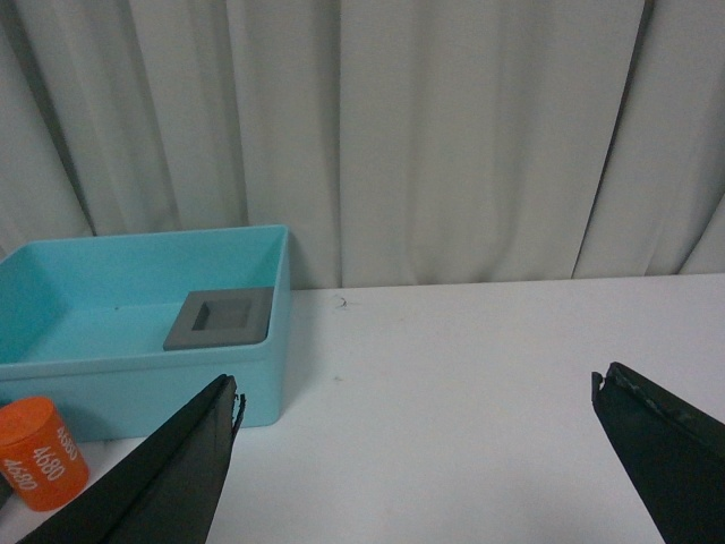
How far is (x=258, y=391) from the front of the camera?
1.290 ft

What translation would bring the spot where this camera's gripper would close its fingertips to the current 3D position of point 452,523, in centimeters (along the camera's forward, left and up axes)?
(23.8, -6.0, -16.3)

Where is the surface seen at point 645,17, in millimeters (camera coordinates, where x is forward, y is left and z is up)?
(445, -280, 259)

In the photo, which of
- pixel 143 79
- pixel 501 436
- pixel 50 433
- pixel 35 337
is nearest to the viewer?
pixel 50 433

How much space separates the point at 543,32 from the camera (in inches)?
17.65

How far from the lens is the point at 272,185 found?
534 millimetres

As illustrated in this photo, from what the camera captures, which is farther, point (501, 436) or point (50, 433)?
point (501, 436)

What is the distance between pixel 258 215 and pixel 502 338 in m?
0.327

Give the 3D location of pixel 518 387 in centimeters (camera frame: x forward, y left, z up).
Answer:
(45.8, -15.8, -11.2)

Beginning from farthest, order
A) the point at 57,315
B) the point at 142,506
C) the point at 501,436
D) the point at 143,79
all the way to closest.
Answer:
the point at 57,315 → the point at 143,79 → the point at 501,436 → the point at 142,506

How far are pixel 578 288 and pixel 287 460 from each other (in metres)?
0.444

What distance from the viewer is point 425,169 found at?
1.742ft

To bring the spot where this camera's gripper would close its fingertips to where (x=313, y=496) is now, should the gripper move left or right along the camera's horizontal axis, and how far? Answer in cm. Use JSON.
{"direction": "left", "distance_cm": 4.8}

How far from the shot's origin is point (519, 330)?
0.536m

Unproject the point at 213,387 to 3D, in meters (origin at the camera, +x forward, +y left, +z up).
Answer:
(0.092, 0.031, -0.022)

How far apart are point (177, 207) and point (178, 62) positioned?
6.67 inches

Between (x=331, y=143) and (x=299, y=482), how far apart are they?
0.353m

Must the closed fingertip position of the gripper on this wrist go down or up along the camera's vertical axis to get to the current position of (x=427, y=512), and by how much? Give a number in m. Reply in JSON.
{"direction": "down", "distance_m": 0.159}

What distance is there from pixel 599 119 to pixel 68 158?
610 millimetres

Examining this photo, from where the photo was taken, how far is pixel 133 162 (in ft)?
1.695

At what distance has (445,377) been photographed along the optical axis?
47.3 cm

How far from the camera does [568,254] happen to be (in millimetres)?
601

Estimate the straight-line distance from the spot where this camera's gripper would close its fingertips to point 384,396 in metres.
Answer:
0.365

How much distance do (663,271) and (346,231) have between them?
1.485ft

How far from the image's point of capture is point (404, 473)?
37.6 centimetres

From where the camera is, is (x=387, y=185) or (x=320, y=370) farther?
(x=387, y=185)

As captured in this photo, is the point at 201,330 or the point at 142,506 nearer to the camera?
the point at 142,506
